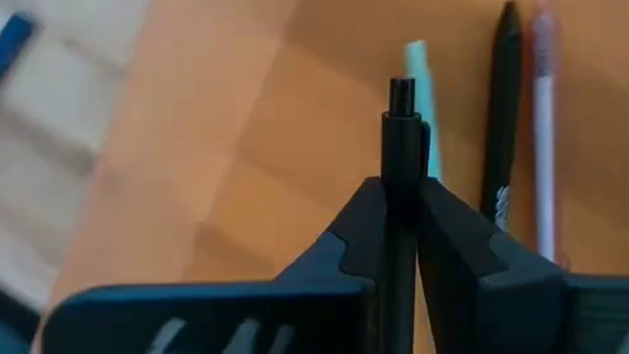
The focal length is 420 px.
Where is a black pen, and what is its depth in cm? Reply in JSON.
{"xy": [504, 78], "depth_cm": 14.2}
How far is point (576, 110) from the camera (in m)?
0.144
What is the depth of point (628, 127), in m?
0.143
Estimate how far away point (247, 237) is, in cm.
17.8
